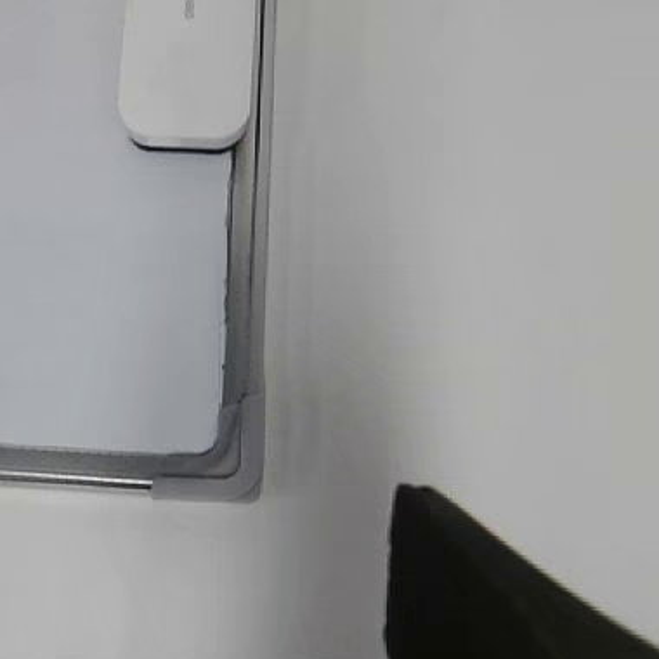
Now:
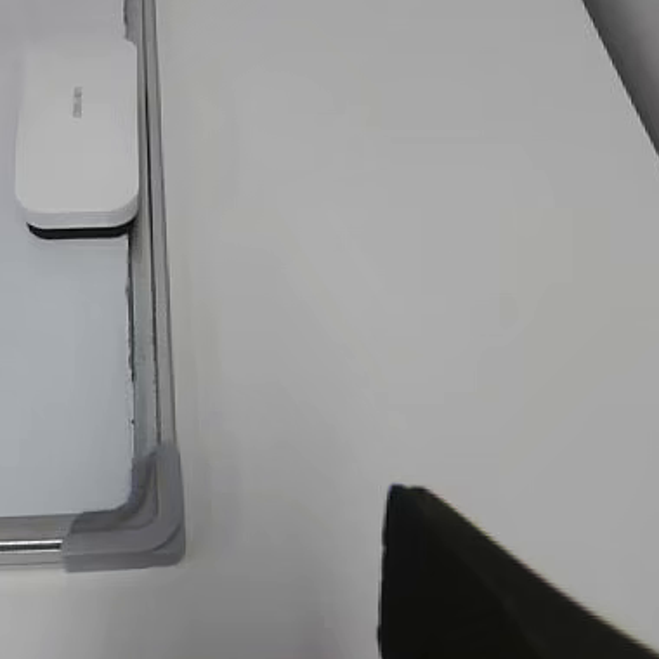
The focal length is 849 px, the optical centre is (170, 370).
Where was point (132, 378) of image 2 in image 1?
[226, 320]
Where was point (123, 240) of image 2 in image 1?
[227, 158]
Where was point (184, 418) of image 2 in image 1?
[271, 363]
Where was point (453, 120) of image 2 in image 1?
[601, 22]
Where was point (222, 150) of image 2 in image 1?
[340, 43]
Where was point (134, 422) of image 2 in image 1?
[224, 367]
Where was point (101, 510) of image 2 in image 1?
[188, 453]
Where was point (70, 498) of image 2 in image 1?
[160, 438]
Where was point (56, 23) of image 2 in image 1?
out of view
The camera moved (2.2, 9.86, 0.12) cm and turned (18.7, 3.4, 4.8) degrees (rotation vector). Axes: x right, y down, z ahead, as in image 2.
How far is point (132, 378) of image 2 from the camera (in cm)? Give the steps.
Same point in image 1: (226, 320)
Lens distortion: small
With the camera's turn undone = (226, 320) rotated by (-18.7, -3.4, -4.8) degrees = (184, 600)
Parallax in y = 600 - 378 = 222 px
Pixels from centre = 600 - 370 = 230 px
Depth = (focal length × move down - pixels from centre × move ahead) / parallax = (849 × 9.86 - 230 × 0.12) / 222 = (8371.14 - 27.6) / 222 = 8343.54 / 222 = 37.6 cm
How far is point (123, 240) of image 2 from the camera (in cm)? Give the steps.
Same point in image 1: (227, 158)
Lens distortion: small
With the camera's turn undone = (227, 158) rotated by (-18.7, -3.4, -4.8) degrees = (169, 438)
Parallax in y = 438 - 240 = 198 px
Pixels from centre = 438 - 370 = 68 px
Depth = (focal length × move down - pixels from centre × move ahead) / parallax = (849 × 9.86 - 68 × 0.12) / 198 = (8371.14 - 8.16) / 198 = 8362.98 / 198 = 42.2 cm
